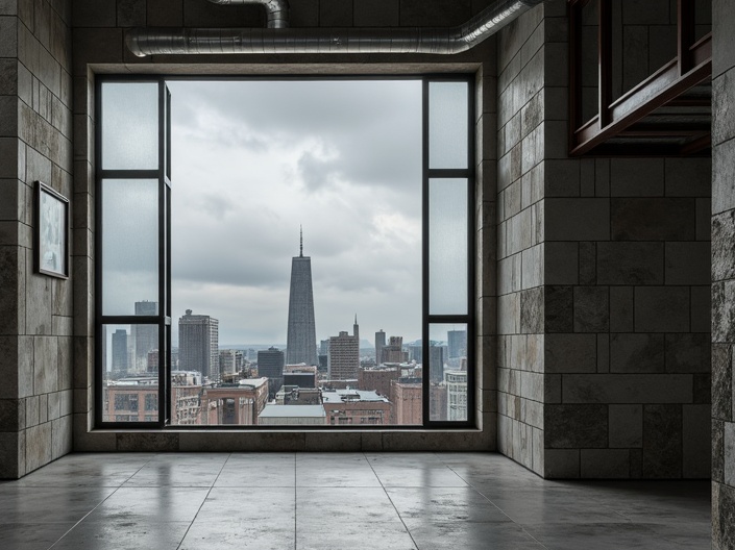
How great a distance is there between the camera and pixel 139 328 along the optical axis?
10.8 meters

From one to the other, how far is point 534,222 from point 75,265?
479cm

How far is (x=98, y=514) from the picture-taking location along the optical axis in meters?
6.47

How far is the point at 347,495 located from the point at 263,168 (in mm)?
5035

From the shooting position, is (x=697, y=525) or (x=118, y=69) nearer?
(x=697, y=525)

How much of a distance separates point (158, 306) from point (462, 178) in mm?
3656

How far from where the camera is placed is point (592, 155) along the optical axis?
8.34 metres

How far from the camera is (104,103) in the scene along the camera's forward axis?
1072 cm

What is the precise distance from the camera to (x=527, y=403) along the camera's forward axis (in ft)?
29.7

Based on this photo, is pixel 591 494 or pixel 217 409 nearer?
pixel 591 494

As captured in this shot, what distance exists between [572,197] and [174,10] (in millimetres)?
4788

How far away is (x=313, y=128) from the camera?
37.7 feet

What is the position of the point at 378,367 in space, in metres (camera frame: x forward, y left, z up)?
(11.14, -0.12, -1.03)

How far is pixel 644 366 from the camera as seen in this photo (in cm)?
835

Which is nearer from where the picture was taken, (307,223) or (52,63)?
(52,63)

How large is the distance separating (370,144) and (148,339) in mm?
3370

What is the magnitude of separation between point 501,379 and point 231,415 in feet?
9.65

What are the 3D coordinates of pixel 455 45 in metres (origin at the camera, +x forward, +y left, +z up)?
(9.93, -0.88, 2.32)

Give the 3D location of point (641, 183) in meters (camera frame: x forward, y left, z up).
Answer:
(8.38, -2.27, 0.76)

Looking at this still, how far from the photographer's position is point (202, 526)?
6043 millimetres

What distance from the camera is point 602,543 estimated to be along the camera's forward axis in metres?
5.75

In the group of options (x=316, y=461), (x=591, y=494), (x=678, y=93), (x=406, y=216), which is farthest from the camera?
(x=406, y=216)

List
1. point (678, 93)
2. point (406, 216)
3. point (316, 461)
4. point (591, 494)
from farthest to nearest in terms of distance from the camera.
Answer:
point (406, 216) > point (316, 461) > point (591, 494) > point (678, 93)
